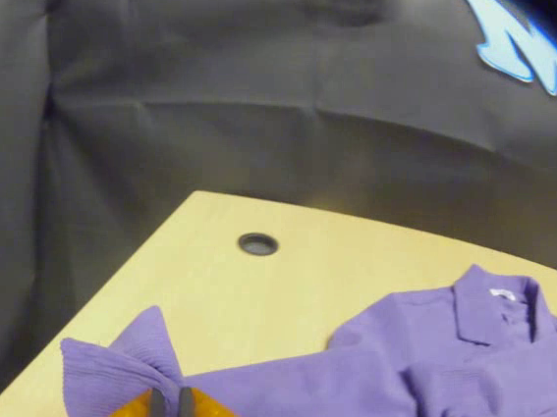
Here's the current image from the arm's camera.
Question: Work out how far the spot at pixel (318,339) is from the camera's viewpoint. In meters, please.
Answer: 0.276

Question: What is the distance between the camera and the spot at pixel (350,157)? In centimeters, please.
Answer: 52.9

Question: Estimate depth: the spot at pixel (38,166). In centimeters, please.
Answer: 64.5

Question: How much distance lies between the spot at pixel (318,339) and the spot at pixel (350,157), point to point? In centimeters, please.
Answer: 35.6

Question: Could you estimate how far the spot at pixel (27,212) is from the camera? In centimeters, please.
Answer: 60.7

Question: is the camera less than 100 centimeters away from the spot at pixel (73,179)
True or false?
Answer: True

